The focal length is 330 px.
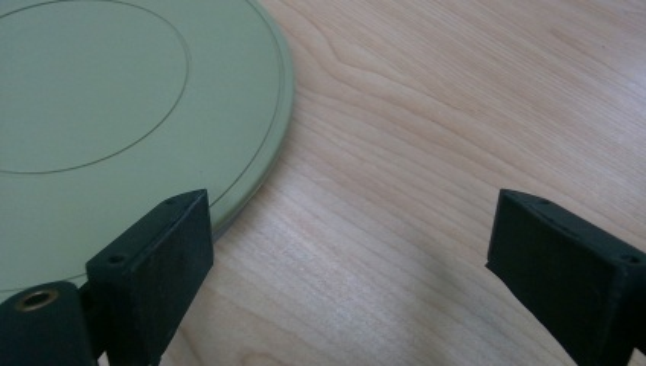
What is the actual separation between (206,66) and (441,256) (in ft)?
0.37

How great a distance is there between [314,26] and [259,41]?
40 millimetres

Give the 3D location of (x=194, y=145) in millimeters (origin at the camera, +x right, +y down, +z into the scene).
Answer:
(-45, -13, 115)

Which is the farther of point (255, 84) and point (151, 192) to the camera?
point (255, 84)

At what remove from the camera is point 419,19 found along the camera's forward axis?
0.583 feet

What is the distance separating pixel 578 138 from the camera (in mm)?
150

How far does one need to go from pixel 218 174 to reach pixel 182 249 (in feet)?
0.14

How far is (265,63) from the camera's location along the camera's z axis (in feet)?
0.44

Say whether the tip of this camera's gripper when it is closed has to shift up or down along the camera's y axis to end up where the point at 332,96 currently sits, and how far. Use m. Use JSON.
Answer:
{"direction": "up", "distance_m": 0.044}

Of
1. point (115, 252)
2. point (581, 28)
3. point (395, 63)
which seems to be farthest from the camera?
point (581, 28)

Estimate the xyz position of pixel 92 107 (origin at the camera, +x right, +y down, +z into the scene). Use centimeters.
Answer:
(-8.2, -2.7, 11.7)

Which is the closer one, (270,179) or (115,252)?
(115,252)

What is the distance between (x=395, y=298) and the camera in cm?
10.9

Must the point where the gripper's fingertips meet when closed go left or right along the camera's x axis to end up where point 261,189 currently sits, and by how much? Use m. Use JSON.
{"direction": "left", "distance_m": 0.031}

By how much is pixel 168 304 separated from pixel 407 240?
8.1 centimetres

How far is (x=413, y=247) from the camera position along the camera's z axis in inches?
4.62

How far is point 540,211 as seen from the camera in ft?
0.25

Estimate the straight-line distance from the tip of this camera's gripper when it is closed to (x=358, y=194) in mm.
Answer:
14

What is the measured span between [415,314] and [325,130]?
0.08 m

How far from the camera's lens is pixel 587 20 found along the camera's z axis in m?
0.19

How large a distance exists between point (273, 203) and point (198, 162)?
2.9cm

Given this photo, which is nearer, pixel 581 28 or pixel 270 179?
pixel 270 179

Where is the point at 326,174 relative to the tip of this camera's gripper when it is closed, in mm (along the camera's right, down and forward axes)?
(-7, -10, 15)

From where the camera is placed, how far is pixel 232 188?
4.36 inches

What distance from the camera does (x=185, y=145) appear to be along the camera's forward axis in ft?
0.38

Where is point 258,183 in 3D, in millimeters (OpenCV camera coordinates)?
(-22, 0, 114)

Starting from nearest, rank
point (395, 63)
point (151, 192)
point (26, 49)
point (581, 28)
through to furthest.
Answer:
point (151, 192) → point (26, 49) → point (395, 63) → point (581, 28)
